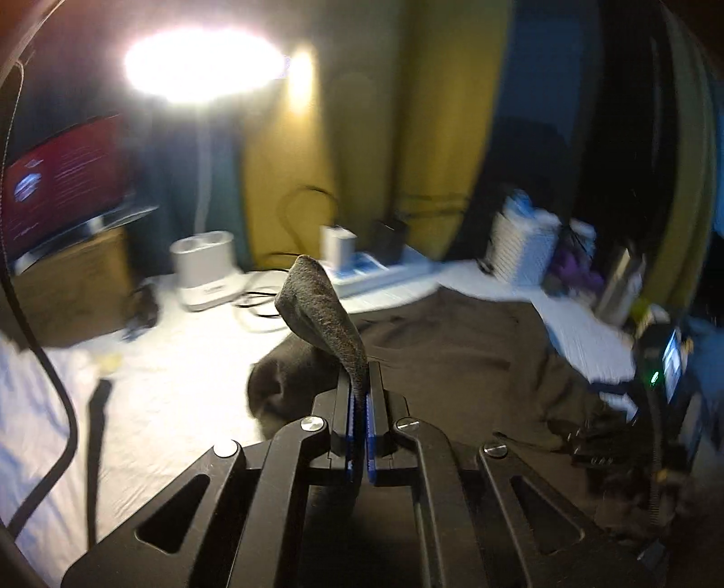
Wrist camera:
Please tell me whether the cloth seen at <324, 317> or the spot at pixel <572, 305> is farther from the camera.
The spot at pixel <572, 305>, I'd say.
Out of the spot at pixel <535, 357> and the spot at pixel <349, 464>, which is closer in?
The spot at pixel <349, 464> is in front.
Range to the spot at pixel <202, 146>? Round it.
I'd estimate 27 cm.
The spot at pixel <230, 456> and the spot at pixel <412, 109>: which one is nearer to the camera?
The nearer one is the spot at pixel <230, 456>.
Would you say the spot at pixel <588, 409> lies more than 39 cm from where the camera is? Write 1 for yes and 0 for no.
0
